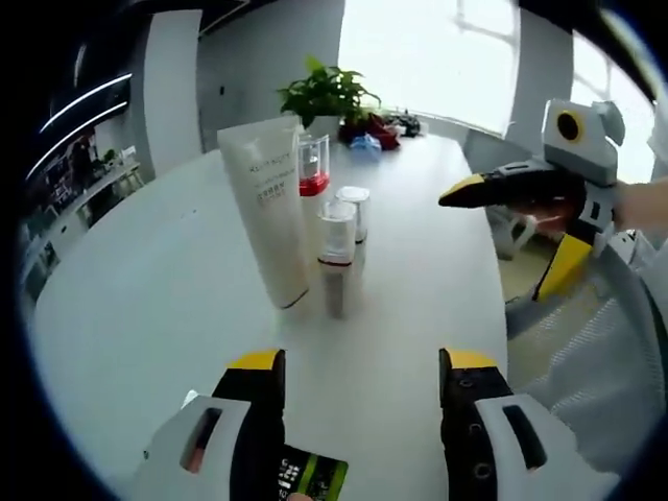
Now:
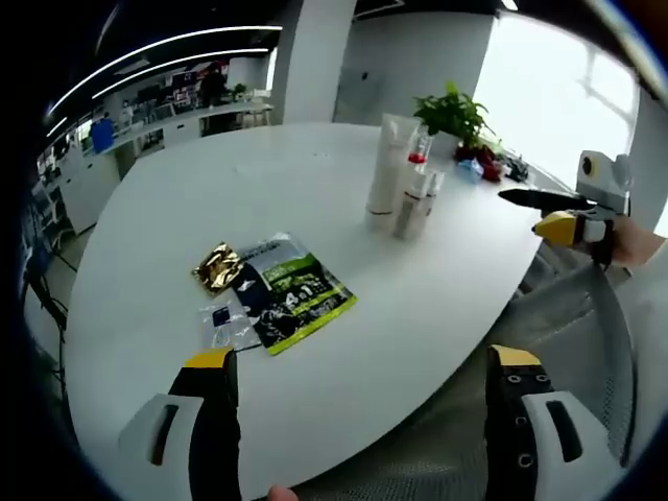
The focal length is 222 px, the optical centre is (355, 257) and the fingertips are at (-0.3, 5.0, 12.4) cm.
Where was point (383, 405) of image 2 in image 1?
out of view
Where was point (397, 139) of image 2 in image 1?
[267, 174]
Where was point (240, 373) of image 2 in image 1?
out of view
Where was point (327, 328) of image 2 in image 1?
out of view
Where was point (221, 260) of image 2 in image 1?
out of view
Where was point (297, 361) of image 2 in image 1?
out of view
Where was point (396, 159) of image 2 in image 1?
[282, 214]
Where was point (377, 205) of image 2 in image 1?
[283, 296]
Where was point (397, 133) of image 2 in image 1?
[262, 158]
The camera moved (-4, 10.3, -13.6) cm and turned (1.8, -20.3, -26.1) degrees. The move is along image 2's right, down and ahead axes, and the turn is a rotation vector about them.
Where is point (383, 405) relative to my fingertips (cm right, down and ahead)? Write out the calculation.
Same point in image 1: out of view, so can't triangulate
Depth by eye ≈ 17.0 cm
Right of the camera ≈ 2.5 cm
Down from the camera ≈ 13.7 cm
Offset = (right, down, depth) - fingertips = (2.5, 13.7, 17.0) - (-0.3, 5.0, 12.4) = (2.8, 8.7, 4.6) cm
Is that point where the fingertips would close? no
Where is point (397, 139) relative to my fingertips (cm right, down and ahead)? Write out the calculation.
Same point in image 1: (267, 174)
Lens distortion: too large to triangulate
Depth by eye ≈ 25.9 cm
Right of the camera ≈ 5.4 cm
Down from the camera ≈ -15.6 cm
Offset = (right, down, depth) - fingertips = (5.4, -15.6, 25.9) - (-0.3, 5.0, 12.4) = (5.7, -20.6, 13.5) cm
Is that point where the fingertips would close? no
